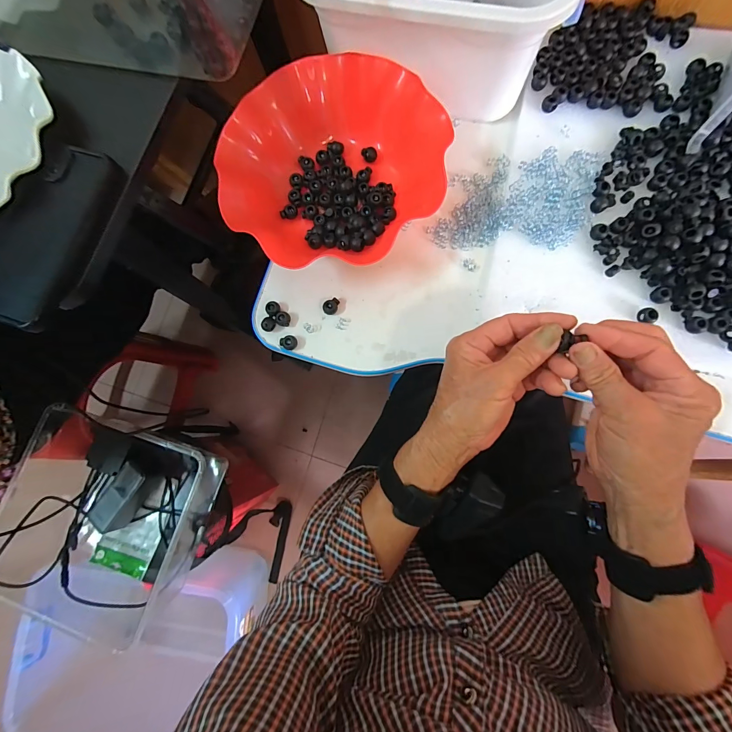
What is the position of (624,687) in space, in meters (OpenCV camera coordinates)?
(0.200, 0.249, 0.272)

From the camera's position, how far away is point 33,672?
76.4cm

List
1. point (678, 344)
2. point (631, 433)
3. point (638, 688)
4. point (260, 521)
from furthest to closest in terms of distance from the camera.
1. point (260, 521)
2. point (678, 344)
3. point (638, 688)
4. point (631, 433)

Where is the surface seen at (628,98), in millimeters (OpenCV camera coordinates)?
(275, -280, 362)

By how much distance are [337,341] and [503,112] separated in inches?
12.10

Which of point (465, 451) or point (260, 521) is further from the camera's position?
point (260, 521)

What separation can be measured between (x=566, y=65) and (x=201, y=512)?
2.725ft

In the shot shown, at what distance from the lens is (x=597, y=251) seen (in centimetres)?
34.6

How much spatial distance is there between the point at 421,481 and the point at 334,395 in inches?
29.37

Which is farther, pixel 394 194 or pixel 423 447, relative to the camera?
pixel 394 194

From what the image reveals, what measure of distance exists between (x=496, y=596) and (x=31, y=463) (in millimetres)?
789

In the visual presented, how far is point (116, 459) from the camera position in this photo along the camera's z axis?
647mm

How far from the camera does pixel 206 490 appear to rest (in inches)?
25.22

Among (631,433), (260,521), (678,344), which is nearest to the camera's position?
(631,433)

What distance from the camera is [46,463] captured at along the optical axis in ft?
2.128

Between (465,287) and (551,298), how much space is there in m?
0.084

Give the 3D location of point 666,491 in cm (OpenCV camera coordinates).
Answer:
(19.5, 8.1, 22.7)

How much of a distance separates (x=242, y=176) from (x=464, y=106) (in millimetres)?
253

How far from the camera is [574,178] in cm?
35.7

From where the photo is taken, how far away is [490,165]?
1.250ft

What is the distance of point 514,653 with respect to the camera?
310 mm

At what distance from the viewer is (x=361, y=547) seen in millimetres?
300
